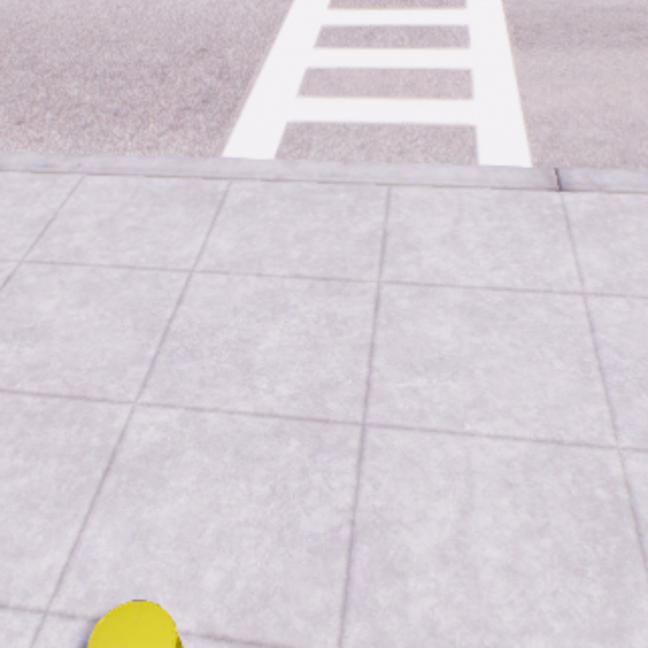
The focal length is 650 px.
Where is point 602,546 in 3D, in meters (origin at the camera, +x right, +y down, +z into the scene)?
(1.26, 1.02, 2.94)

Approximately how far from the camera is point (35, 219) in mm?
5089

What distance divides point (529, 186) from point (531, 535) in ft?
10.2

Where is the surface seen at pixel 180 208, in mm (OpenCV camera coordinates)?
(-1152, -885, 5155)

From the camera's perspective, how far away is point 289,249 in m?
4.72

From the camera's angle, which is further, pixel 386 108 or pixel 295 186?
pixel 386 108

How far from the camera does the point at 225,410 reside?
3.56 meters

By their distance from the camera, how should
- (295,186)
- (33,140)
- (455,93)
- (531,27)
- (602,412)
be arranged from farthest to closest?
(531,27), (455,93), (33,140), (295,186), (602,412)

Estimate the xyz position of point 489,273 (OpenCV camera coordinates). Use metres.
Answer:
(1.09, -0.31, 4.47)

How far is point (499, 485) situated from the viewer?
319 cm

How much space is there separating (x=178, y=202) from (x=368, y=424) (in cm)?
270

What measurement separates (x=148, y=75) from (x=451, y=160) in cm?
396

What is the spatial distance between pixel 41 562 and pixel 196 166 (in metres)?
3.69

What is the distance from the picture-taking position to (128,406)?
3591 millimetres

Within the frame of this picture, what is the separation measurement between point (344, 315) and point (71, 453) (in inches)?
72.7

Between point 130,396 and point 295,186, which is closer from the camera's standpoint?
point 130,396

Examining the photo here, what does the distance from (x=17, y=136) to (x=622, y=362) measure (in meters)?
6.16

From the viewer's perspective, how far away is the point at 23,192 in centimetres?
539

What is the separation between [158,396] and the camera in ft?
12.0

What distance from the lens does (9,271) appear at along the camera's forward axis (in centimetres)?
457

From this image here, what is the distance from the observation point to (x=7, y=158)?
19.0ft

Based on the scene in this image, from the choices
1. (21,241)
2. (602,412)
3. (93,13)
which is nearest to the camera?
(602,412)

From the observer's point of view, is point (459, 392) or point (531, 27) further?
point (531, 27)
